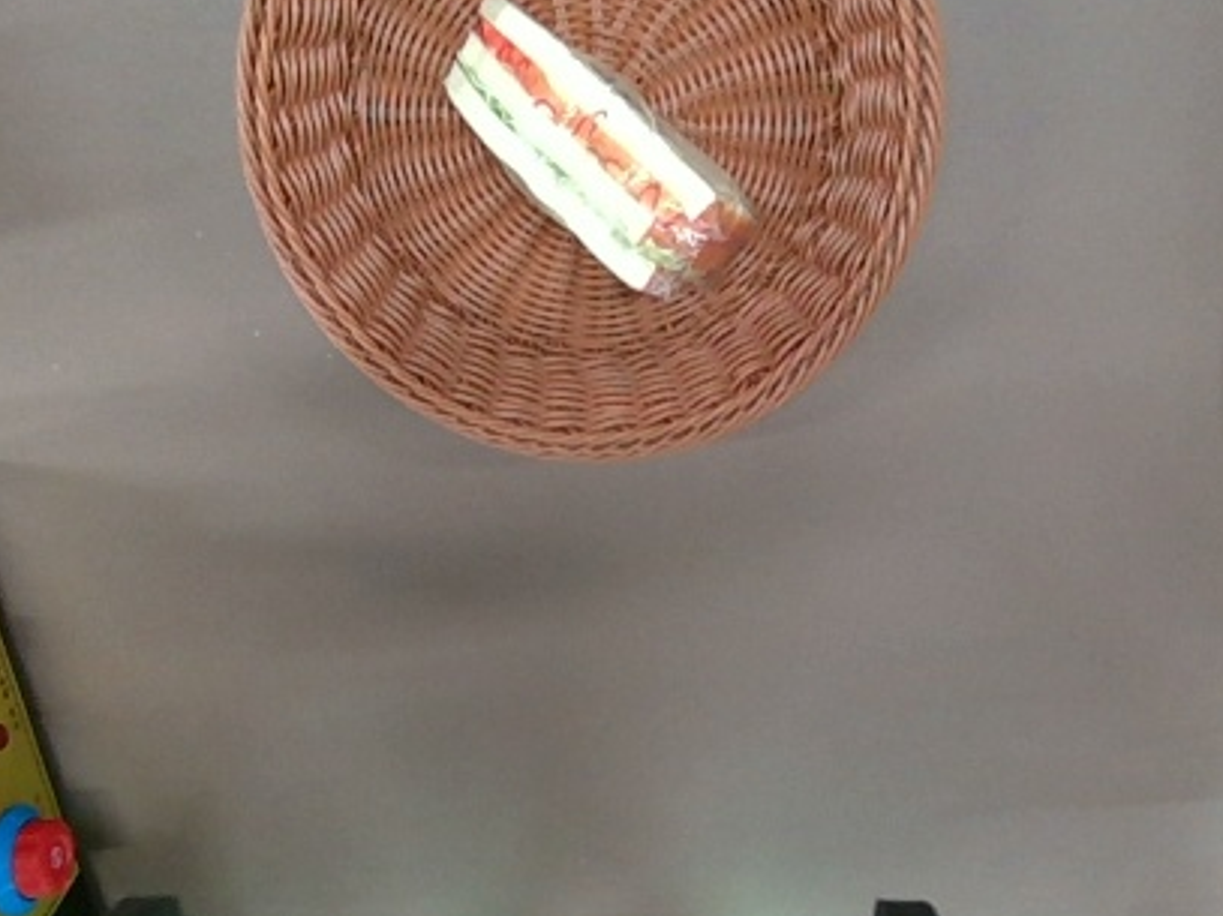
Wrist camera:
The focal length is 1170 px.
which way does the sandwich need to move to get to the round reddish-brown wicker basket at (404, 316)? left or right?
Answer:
left
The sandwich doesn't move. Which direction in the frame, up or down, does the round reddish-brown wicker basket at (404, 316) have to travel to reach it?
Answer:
up
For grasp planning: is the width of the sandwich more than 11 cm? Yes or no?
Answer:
No
